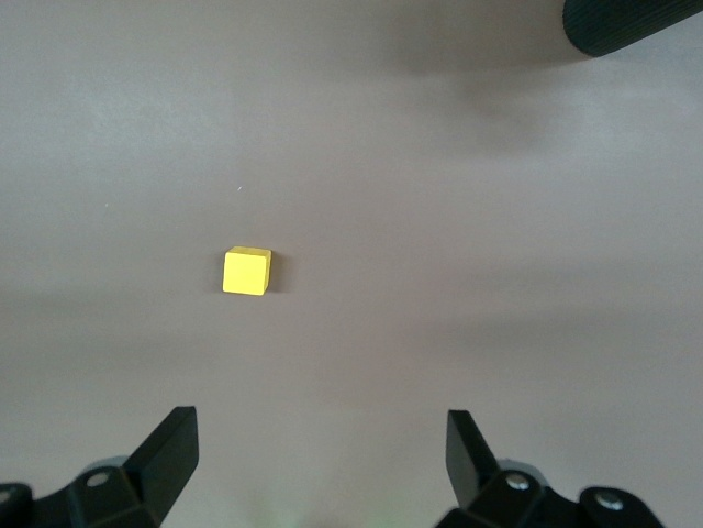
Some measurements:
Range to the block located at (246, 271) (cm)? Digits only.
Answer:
51.8
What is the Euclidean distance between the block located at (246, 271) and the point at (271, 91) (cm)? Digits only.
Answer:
22.2
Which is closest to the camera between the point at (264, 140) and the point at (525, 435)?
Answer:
point at (264, 140)
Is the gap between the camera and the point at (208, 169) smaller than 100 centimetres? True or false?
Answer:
true
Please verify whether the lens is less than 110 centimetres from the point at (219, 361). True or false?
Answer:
true
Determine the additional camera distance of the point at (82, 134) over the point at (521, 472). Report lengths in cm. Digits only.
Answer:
41.5
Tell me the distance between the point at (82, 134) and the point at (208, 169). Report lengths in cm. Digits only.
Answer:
15.9
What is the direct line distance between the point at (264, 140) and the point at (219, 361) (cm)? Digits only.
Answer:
30.7
